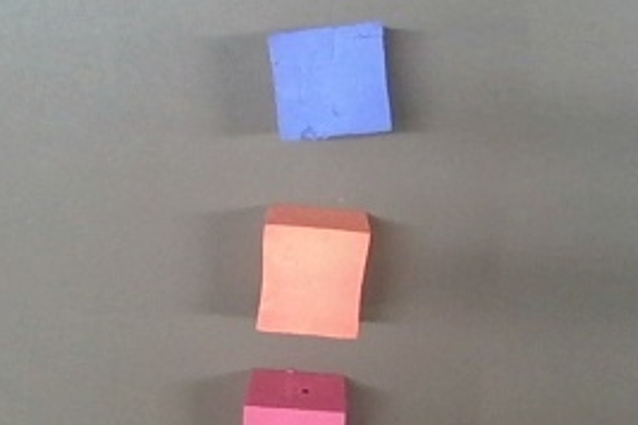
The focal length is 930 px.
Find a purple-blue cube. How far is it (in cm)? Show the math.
Location: (328, 68)
Opposite edges: (325, 26), (336, 138)
Apparent size = sqrt((336 - 325)**2 + (138 - 26)**2) = 113 px
Real size ~ 6.0 cm
Distance from the camera = focal length * real size / apparent size = 930 * 6.0 / 113 = 49.4 cm
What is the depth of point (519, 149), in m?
0.567
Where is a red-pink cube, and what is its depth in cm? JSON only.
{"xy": [295, 409], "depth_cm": 54.3}
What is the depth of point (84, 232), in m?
0.584
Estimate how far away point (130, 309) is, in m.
0.593
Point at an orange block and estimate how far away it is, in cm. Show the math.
Location: (311, 247)
Opposite edges: (309, 333), (319, 209)
Apparent size = sqrt((319 - 309)**2 + (333 - 209)**2) = 124 px
Real size ~ 7.2 cm
Distance from the camera = focal length * real size / apparent size = 930 * 7.2 / 124 = 54.0 cm
